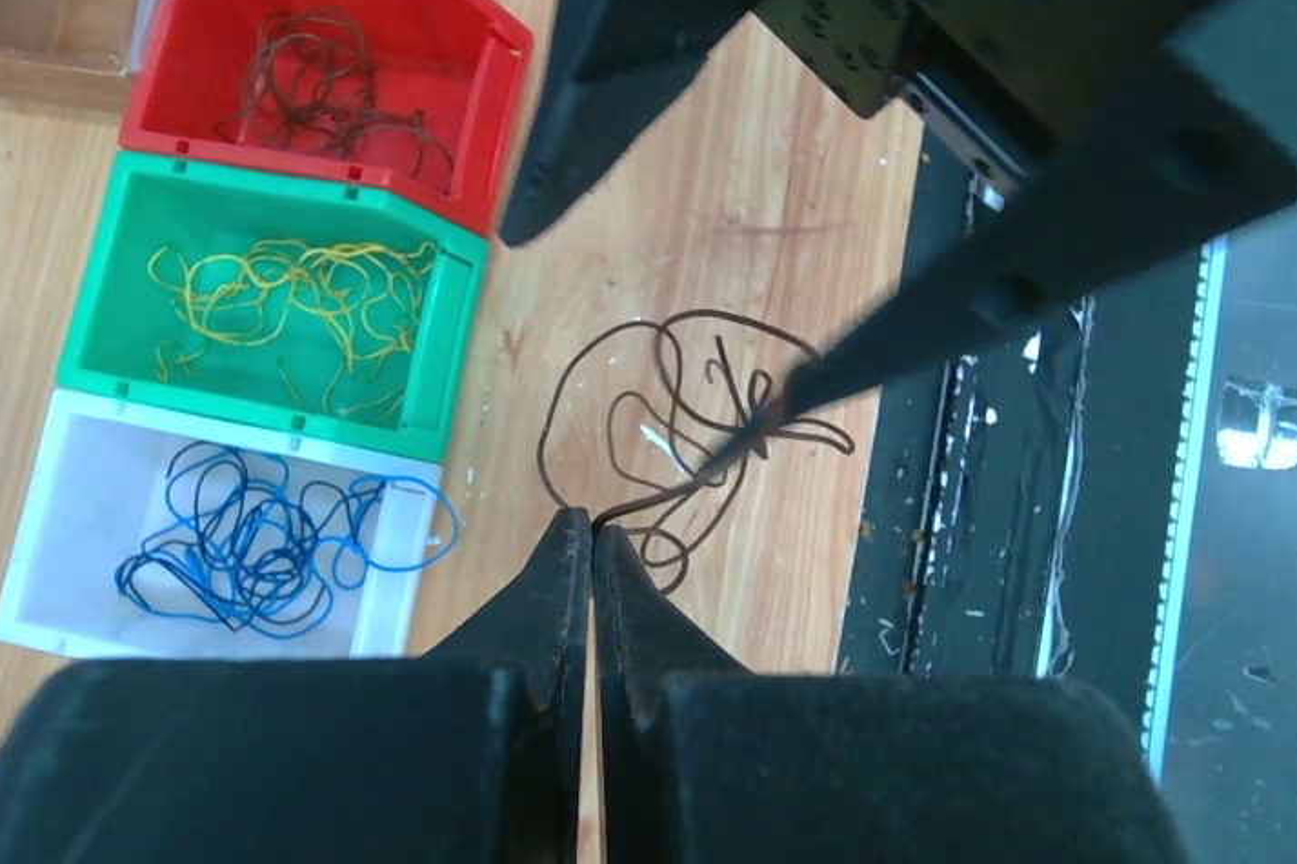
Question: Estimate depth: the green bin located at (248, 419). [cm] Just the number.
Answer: 36.1

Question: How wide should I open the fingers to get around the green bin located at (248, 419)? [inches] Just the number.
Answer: 4.7

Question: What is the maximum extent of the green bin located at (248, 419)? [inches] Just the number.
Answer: 7.2

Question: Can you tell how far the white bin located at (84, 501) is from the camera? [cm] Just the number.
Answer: 38.8

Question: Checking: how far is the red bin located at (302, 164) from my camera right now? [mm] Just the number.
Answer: 373

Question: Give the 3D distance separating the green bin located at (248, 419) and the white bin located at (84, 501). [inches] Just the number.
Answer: 4.2

